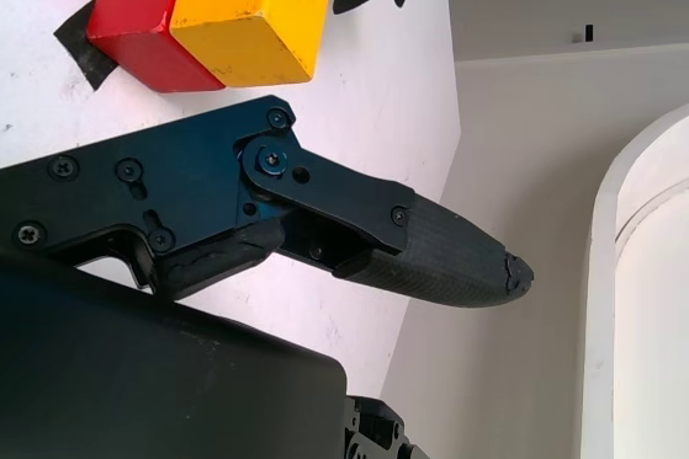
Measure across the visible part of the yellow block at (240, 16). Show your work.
True size ≈ 6.7 cm
Edge pixels: (173, 16), (326, 16)
Size in the image = 326 - 173 = 153 px
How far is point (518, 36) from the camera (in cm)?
149.6
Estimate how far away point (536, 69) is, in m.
1.33
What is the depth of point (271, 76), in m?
0.22
